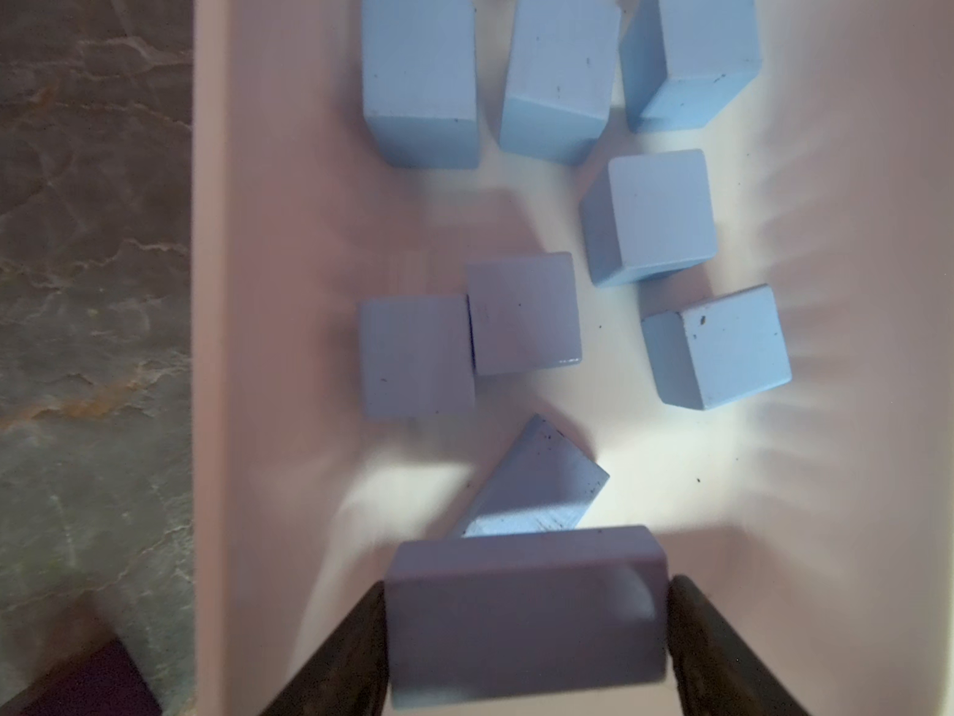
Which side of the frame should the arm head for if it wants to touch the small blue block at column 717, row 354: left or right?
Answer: right
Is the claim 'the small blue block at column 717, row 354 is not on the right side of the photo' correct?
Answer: no
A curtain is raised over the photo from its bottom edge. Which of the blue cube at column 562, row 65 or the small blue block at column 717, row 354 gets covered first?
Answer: the small blue block
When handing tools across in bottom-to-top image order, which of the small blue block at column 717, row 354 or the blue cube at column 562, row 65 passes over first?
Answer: the small blue block
